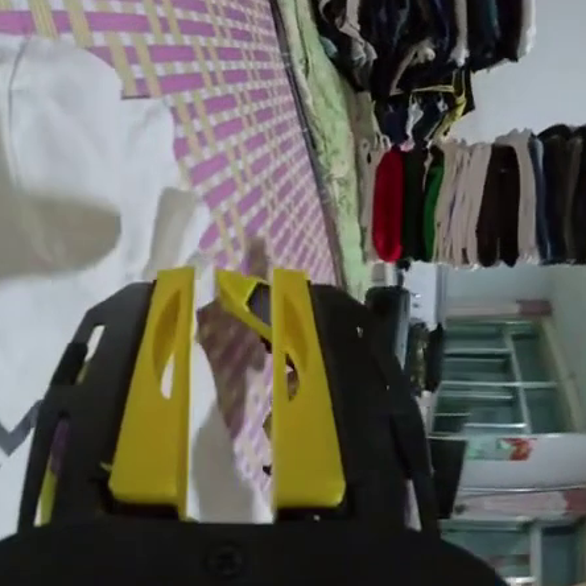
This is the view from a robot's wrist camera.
**I want to know how far point (116, 85) is from the camera. Roughly is fine.**
roughly 8 in

**depth of point (205, 127)
Roughly is fine.**
roughly 12 in

**Depth of point (405, 131) from the viewer? Roughly is fine.**
roughly 47 in

**How far is point (341, 219) from point (397, 160)? Roughly is fine.**
roughly 8 in

**Looking at this photo, would you say point (397, 160) is nearer to the camera than point (379, 48)? Write 1 for yes and 0 for no.**
0

**distance camera point (341, 219)
Roughly is fine.**
roughly 26 in

**I'd like the distance from the camera to point (65, 250). Roughly is fine.**
roughly 7 in

